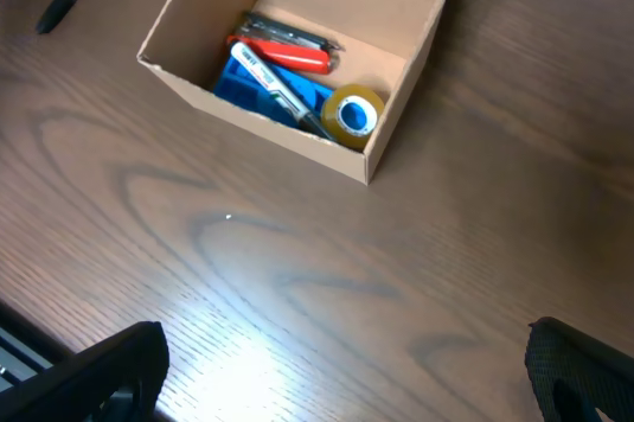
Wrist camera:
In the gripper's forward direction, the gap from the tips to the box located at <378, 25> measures 31 cm.
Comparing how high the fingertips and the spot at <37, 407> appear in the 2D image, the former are higher.
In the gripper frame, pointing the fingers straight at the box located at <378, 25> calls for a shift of 3 cm right and 8 cm up.
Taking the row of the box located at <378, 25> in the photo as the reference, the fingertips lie below it.
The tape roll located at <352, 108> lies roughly 27 cm from the fingertips.
